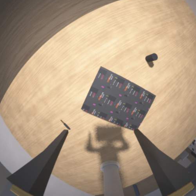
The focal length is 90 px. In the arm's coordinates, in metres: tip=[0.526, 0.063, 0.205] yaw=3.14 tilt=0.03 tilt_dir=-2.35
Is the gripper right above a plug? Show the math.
Plug: pixel (65, 125)
Spot straight below the gripper: (99, 100)
Offset right in the picture: about -0.120 m
Offset up in the picture: about -0.098 m
Picture right, in the arm's axes = (cos(yaw), sin(yaw)) = (cos(3.14), sin(3.14)) = (-1.000, 0.002)
Picture up, in the arm's axes = (-sin(yaw), cos(yaw)) = (-0.002, -1.000)
Move = offset right * picture right + offset up * picture up = -0.120 * (-1.000, 0.002) + (-0.098) * (-0.002, -1.000) = (0.120, 0.098) m
Goal = tip + move = (0.526, 0.063) + (0.120, 0.098) = (0.646, 0.161) m
Length of the move = sqrt(0.120^2 + 0.098^2) = 0.155 m
Lined up (within 0.02 m)? 0.155 >= 0.02, so no
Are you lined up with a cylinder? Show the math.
Cylinder: pixel (151, 58)
Spot straight below the gripper: (99, 100)
Offset right in the picture: about 0.155 m
Offset up in the picture: about 0.127 m
Picture right, in the arm's axes = (cos(yaw), sin(yaw)) = (cos(3.14), sin(3.14)) = (-1.000, 0.002)
Picture up, in the arm's axes = (-sin(yaw), cos(yaw)) = (-0.002, -1.000)
Move = offset right * picture right + offset up * picture up = 0.155 * (-1.000, 0.002) + 0.127 * (-0.002, -1.000) = (-0.155, -0.127) m
Goal = tip + move = (0.526, 0.063) + (-0.155, -0.127) = (0.371, -0.064) m
Length of the move = sqrt((-0.155)^2 + (-0.127)^2) = 0.200 m
Lined up (within 0.02 m)? 0.200 >= 0.02, so no
